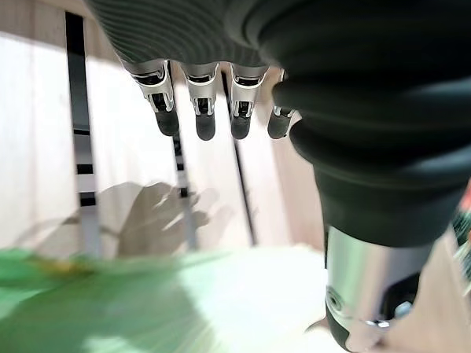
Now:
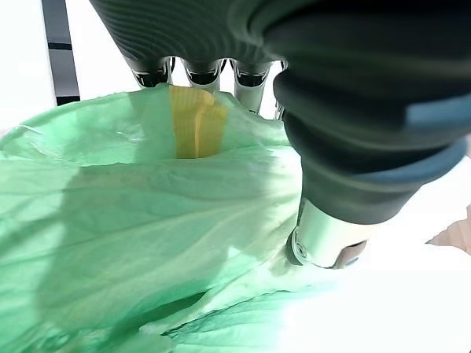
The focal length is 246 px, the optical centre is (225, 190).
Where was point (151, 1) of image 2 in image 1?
on the gripper
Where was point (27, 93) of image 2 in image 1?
out of view
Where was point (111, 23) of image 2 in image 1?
on the gripper
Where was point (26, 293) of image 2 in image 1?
out of view
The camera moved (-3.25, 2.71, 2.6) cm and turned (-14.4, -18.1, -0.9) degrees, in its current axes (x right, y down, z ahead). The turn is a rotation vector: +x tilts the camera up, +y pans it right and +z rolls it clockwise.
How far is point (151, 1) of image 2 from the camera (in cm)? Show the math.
In image 1: it moves with the camera, so can't triangulate
Estimated depth ≈ 6.2 cm
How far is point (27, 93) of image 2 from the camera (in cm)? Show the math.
In image 1: out of view, so can't triangulate
Estimated depth ≈ 11.6 cm
